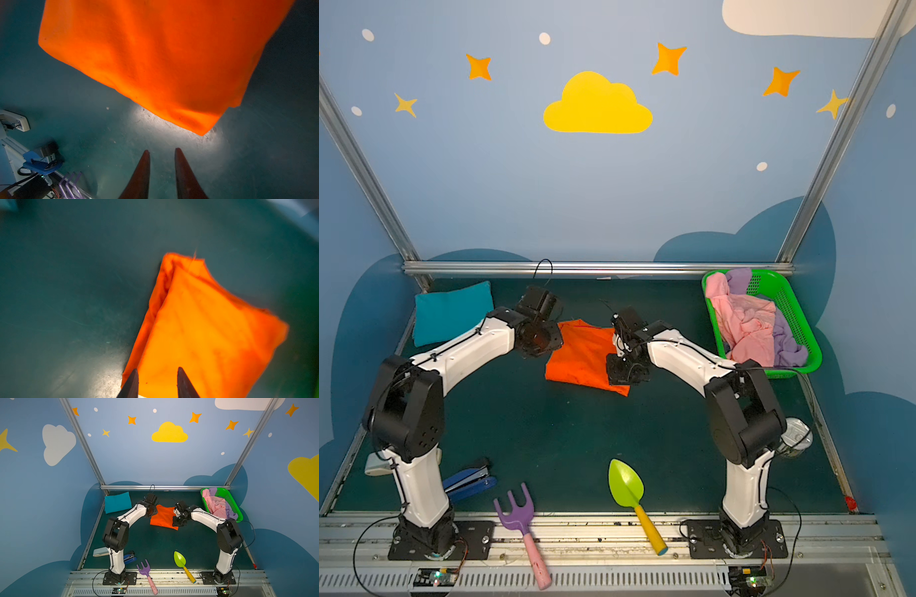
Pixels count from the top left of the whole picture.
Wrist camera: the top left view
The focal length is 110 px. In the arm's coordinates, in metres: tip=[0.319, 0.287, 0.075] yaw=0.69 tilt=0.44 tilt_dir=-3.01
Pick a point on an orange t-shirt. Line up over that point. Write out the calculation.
Orange t-shirt: pixel (164, 56)
Going straight down, the gripper lands at: (175, 123)
Gap right in the picture ≈ -0.005 m
Gap up in the picture ≈ 0.078 m
Picture right, in the arm's axes = (cos(yaw), sin(yaw)) = (cos(0.69), sin(0.69)) = (0.771, 0.637)
Picture up, in the arm's axes = (-sin(yaw), cos(yaw)) = (-0.637, 0.771)
Move = gap right × picture right + gap up × picture up = -0.005 × (0.771, 0.637) + 0.078 × (-0.637, 0.771) = (-0.054, 0.057) m
New position = tip + move = (0.319, 0.287) + (-0.054, 0.057) = (0.265, 0.344) m
Distance to move = √((-0.054)² + 0.057²) = 0.079 m
Lined up already (within 0.02 m)? 0.079 ≥ 0.02, so no
